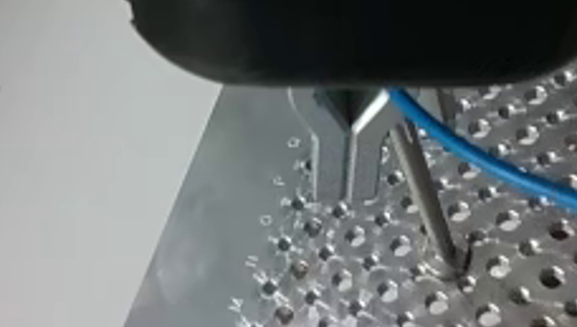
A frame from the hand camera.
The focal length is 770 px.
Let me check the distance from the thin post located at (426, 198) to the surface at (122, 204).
105 cm.
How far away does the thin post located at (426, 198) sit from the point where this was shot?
26 cm.
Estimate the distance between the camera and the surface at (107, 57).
142 cm.
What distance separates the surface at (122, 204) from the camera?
126 cm.
